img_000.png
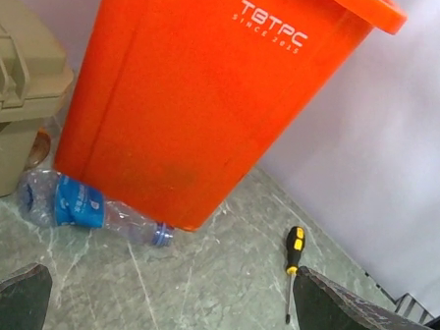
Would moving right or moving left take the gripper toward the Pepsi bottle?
left

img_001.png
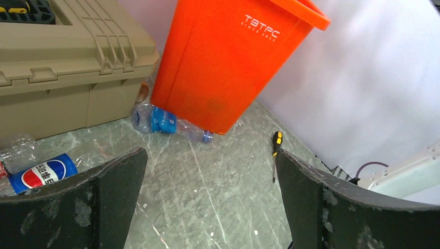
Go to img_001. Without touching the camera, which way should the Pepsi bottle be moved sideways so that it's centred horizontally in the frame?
right

